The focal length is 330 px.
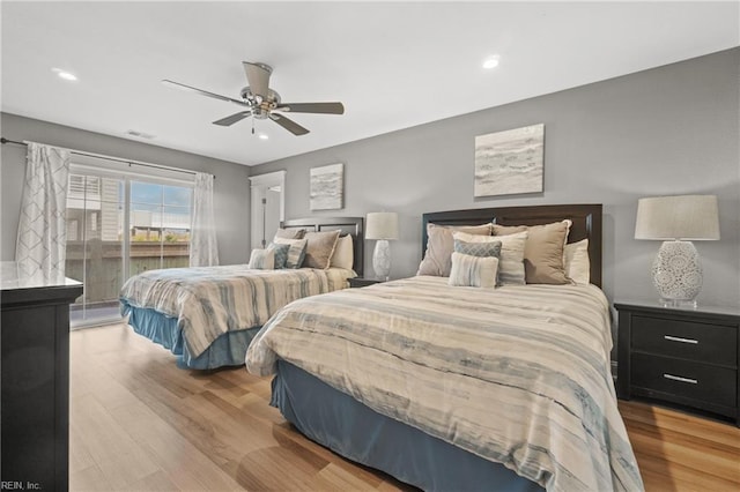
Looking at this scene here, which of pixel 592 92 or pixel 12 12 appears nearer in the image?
pixel 12 12

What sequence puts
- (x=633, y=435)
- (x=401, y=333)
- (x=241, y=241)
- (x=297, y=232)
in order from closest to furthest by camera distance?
1. (x=401, y=333)
2. (x=633, y=435)
3. (x=297, y=232)
4. (x=241, y=241)

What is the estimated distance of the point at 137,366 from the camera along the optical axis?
2.88m

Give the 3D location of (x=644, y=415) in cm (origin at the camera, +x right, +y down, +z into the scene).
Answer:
(181, 111, 214)

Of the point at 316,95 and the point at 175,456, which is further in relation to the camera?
the point at 316,95

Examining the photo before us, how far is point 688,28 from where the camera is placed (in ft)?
6.86

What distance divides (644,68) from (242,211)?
5584 mm

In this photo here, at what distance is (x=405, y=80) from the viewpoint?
278cm

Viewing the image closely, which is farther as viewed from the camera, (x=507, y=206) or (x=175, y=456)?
(x=507, y=206)

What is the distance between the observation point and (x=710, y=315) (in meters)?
2.03

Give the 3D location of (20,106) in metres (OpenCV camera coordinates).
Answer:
(-3.62, -1.44, 3.37)

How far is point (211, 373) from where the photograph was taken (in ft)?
9.16

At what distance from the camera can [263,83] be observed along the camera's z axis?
8.13 feet

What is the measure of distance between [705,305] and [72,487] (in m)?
3.84

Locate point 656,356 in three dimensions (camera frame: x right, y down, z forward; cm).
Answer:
(194, 75, 221)

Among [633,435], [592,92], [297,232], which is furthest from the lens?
[297,232]

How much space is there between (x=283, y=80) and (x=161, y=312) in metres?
2.34

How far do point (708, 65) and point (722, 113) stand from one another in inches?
14.8

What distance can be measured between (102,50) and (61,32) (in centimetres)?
22

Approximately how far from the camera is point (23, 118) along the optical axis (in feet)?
11.9

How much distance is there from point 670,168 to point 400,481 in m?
2.89

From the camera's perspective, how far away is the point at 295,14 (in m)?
1.99

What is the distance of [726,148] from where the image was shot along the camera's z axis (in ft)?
7.53
